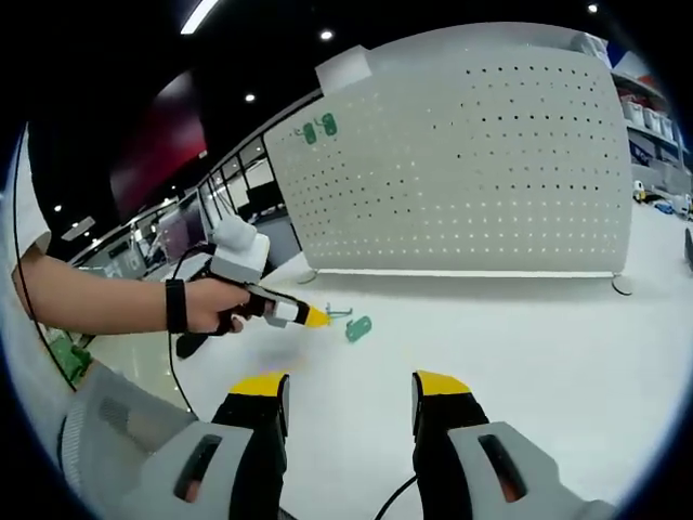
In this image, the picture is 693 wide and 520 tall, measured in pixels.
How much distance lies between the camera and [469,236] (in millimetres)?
337

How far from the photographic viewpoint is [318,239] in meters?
0.524

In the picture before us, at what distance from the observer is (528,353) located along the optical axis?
0.618 ft

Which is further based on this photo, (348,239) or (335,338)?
(348,239)

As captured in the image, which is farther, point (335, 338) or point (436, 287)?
point (436, 287)

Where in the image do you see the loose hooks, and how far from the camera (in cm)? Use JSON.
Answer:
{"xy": [358, 327], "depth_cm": 31.7}

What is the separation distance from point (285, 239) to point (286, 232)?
9.5cm

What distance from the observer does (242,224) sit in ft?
0.804

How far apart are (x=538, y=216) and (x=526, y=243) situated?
50 millimetres

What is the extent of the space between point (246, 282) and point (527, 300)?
386mm

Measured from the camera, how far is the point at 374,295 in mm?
411

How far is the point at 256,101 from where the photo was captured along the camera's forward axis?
9.942 feet

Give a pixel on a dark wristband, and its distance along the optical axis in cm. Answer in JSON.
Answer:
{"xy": [175, 307], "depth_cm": 18.7}

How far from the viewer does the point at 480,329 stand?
0.837 feet

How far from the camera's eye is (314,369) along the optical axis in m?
0.283

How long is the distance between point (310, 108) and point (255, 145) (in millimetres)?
4973

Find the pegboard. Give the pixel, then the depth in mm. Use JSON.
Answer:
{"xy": [487, 173], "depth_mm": 271}

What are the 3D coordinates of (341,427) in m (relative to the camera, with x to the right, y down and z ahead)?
(-0.009, 0.164, 0.194)

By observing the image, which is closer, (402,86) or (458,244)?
(402,86)

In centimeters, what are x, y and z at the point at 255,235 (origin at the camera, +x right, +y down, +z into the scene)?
(-11.5, -3.9, 25.8)
